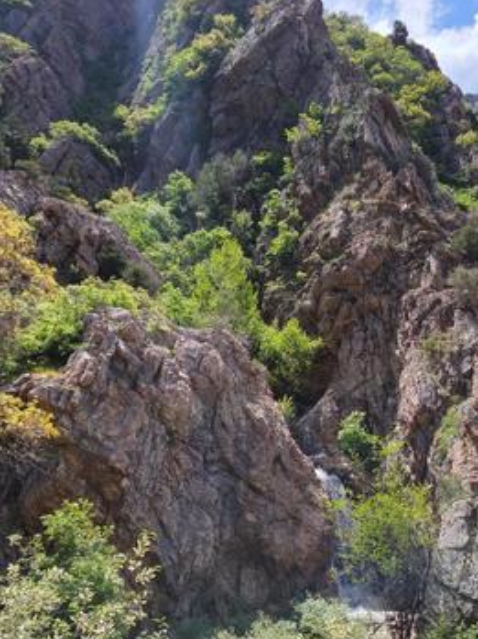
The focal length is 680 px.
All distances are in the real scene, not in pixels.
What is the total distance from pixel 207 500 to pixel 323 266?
22102 mm

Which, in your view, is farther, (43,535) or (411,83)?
(411,83)

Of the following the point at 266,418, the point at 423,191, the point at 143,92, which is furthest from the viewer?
the point at 143,92

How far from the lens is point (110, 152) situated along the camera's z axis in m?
67.0

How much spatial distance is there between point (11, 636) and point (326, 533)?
18115mm

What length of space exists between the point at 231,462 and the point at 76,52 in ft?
221

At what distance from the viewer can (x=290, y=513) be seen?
81.3 feet

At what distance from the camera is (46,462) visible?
19748 millimetres

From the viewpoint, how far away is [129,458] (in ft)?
69.7

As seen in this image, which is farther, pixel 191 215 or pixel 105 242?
pixel 191 215

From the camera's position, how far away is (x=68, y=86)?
76.1 meters

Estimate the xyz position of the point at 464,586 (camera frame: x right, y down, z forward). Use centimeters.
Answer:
(775, 919, 2216)

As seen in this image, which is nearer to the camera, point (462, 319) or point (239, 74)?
point (462, 319)

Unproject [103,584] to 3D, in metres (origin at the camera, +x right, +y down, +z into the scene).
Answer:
(-3.09, 6.06, 15.30)

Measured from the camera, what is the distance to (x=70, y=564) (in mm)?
15997

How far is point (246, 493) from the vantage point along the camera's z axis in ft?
80.0

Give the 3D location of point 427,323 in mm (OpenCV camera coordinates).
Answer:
(9752, 203, 34847)

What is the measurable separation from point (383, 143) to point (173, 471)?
102 feet

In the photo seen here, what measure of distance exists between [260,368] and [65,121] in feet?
143

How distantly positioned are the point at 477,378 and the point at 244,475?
12200 millimetres

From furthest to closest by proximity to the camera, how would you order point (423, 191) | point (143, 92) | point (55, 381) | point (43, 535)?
point (143, 92)
point (423, 191)
point (55, 381)
point (43, 535)

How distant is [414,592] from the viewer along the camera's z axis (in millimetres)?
22672

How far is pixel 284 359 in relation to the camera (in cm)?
3903
